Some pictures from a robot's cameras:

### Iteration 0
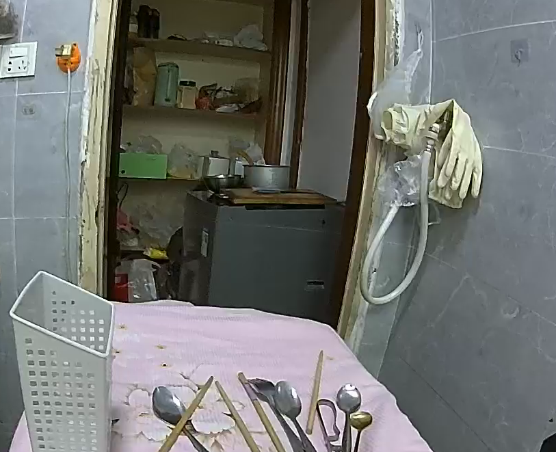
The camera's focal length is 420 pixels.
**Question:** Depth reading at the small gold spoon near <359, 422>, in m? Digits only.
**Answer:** 0.48

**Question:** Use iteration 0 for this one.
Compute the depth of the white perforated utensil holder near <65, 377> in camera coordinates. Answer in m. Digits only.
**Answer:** 0.28


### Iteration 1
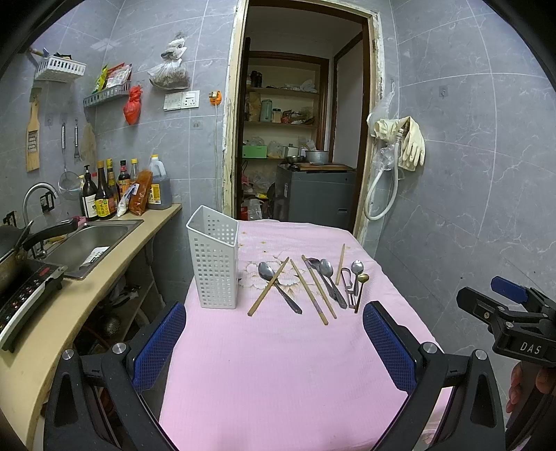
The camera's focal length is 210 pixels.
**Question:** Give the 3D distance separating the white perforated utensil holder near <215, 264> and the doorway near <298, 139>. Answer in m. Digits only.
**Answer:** 2.10

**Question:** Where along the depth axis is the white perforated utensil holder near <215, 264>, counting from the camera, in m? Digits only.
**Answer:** 0.34

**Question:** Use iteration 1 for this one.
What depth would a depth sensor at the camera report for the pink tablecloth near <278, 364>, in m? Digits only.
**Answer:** 0.28


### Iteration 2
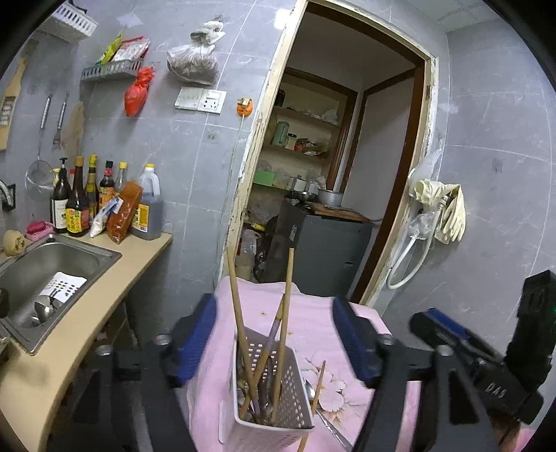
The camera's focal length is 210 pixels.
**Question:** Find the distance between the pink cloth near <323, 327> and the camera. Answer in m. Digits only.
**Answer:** 0.48


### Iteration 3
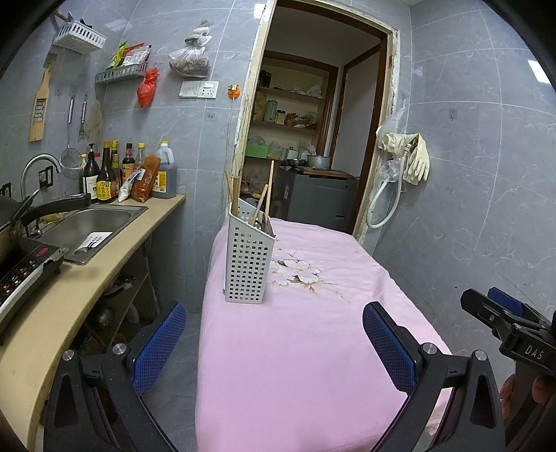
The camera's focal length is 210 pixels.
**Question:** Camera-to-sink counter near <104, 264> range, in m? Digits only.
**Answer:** 0.37

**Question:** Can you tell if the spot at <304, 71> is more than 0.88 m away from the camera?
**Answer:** Yes

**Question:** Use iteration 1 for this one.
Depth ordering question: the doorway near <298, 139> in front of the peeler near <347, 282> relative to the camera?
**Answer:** No

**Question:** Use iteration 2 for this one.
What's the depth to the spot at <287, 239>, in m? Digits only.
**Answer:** 1.36

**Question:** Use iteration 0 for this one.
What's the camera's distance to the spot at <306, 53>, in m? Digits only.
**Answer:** 2.06

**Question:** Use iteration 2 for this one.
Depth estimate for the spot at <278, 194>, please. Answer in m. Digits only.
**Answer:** 2.06

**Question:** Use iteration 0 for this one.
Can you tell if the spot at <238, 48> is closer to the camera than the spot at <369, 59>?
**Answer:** No

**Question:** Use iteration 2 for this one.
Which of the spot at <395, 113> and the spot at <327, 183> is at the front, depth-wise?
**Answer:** spot at <395, 113>

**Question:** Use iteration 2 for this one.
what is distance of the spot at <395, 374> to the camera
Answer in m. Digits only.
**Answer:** 0.06

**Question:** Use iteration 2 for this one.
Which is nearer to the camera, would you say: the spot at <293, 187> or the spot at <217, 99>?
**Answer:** spot at <217, 99>

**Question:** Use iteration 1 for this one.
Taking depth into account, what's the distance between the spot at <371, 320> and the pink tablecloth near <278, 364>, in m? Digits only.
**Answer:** 0.24

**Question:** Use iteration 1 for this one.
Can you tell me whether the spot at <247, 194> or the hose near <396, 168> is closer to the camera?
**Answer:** hose near <396, 168>

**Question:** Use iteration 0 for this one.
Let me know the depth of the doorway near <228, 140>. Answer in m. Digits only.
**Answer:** 2.31

